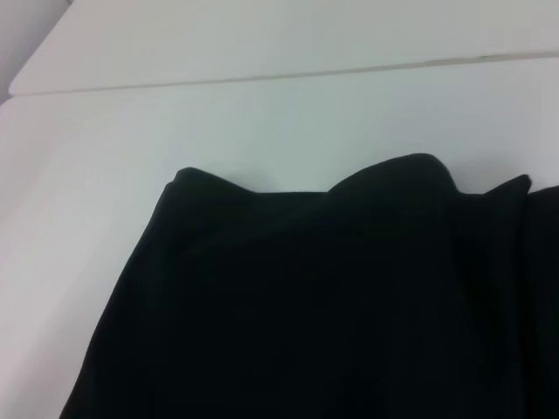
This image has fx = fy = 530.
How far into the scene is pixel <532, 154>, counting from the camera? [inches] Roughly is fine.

10 inches.

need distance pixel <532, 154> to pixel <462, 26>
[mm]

117 millimetres.

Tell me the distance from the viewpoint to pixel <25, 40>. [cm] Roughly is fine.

71 centimetres.

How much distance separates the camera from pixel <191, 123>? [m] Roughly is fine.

0.42 metres.

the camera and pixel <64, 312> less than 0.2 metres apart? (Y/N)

N.

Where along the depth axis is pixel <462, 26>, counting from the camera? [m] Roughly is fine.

0.34 metres.

